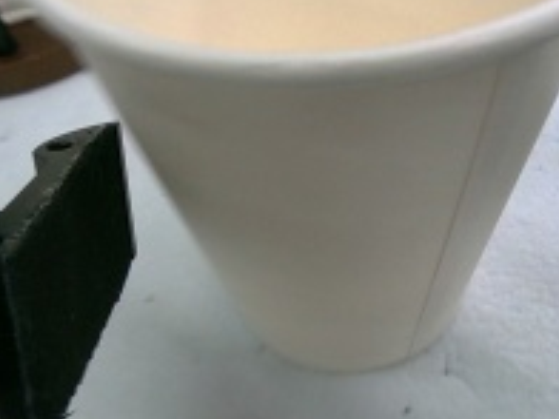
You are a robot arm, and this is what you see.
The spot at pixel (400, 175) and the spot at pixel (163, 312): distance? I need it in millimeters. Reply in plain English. I'd say 83 millimeters.
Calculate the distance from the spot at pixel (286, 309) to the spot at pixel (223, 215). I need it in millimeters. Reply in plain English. About 27 millimeters.
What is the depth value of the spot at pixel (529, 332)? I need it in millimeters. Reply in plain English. The depth is 123 millimeters.
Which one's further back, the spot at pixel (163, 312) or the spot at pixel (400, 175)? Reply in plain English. I'd go with the spot at pixel (163, 312).
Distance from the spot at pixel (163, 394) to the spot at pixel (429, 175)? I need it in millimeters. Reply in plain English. Roughly 80 millimeters in a straight line.
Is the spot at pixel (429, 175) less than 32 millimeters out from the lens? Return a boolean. False
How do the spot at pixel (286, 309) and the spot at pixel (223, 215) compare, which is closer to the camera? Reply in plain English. That's the spot at pixel (223, 215).
